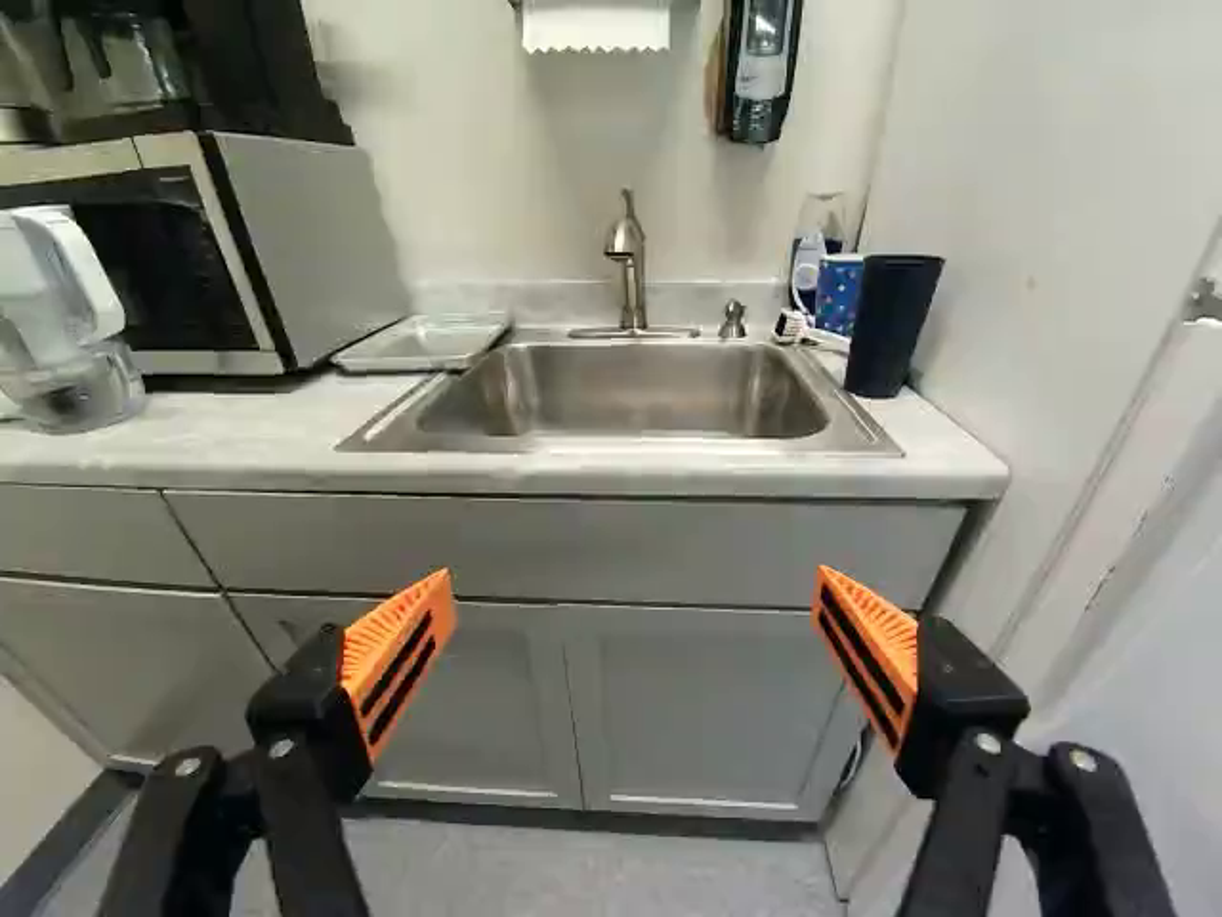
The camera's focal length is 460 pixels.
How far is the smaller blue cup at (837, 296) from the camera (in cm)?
74.3
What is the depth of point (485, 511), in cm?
50.8
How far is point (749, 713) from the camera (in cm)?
65.7
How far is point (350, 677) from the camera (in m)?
0.120
